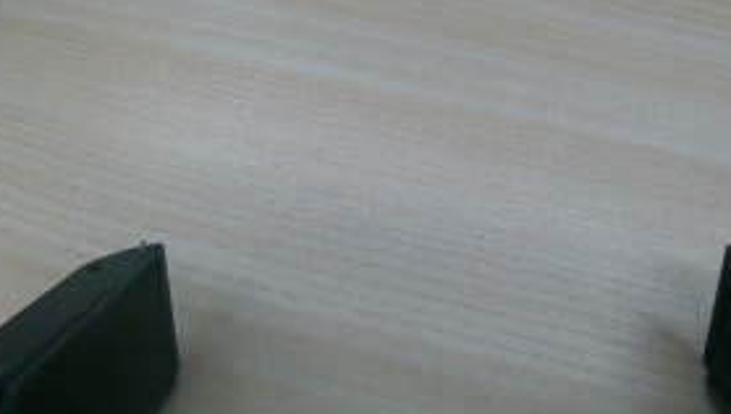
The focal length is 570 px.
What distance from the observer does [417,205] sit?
112 millimetres

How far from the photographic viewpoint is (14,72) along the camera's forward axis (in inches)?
5.24

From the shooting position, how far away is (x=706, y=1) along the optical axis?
13.8cm

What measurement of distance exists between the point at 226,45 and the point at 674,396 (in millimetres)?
117

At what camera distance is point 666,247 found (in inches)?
4.17

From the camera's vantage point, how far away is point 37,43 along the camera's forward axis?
0.14 m

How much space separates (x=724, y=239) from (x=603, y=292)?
0.090 feet

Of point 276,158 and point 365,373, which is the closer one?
point 365,373

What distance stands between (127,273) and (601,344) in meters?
0.08

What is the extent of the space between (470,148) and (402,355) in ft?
0.15

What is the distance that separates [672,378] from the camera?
94 mm

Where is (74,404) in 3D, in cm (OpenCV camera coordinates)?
(-3.1, 2.1, 6.0)

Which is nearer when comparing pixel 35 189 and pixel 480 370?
pixel 480 370

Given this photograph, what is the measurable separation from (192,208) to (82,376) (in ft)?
0.18

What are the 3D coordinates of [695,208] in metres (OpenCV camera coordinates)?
(0.065, 0.000, 0.110)

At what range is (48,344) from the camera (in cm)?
5.7

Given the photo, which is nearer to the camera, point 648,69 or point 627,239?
point 627,239

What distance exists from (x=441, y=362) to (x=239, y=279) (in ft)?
0.13

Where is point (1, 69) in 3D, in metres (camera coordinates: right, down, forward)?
(-0.083, -0.031, 0.134)

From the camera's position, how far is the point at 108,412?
0.07m

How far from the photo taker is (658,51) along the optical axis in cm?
13.0
